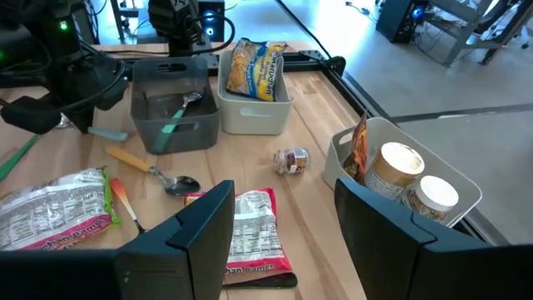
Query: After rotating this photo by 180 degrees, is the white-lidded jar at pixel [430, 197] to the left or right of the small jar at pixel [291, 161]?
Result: left
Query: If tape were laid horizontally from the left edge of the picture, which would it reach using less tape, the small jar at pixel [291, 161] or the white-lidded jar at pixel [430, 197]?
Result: the small jar
